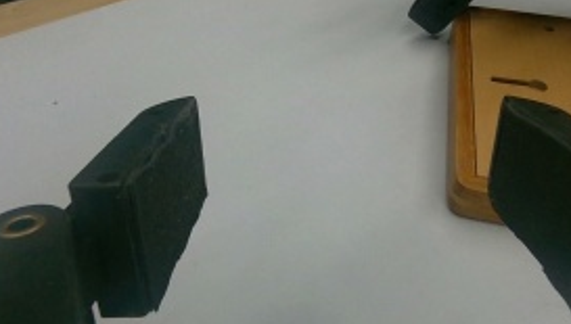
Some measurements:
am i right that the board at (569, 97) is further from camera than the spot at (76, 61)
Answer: No.
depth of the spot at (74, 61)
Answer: 29.8 centimetres.
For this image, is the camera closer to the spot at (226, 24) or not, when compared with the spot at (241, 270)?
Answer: No.
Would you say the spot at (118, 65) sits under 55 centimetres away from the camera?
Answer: Yes.
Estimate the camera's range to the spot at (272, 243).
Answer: 19.7 centimetres.
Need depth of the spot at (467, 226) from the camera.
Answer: 20.0 centimetres.
